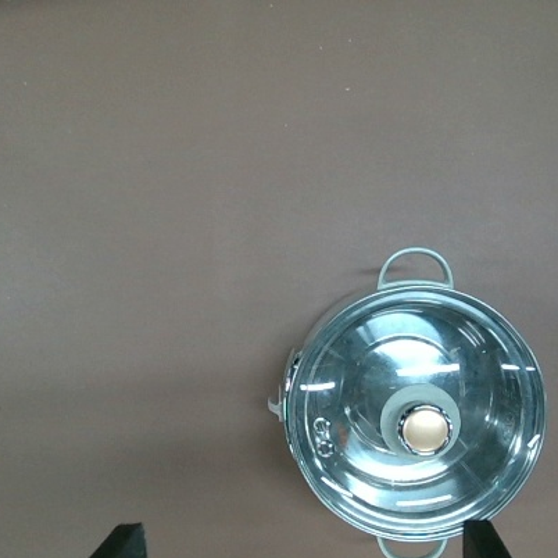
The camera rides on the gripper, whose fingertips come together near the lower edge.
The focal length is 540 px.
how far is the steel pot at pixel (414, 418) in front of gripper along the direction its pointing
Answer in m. approximately 0.283 meters
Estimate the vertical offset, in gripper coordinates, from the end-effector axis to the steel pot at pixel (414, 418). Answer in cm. 4.3 centimeters down
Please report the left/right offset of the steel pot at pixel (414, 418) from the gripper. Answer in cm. 7.5 centimeters right
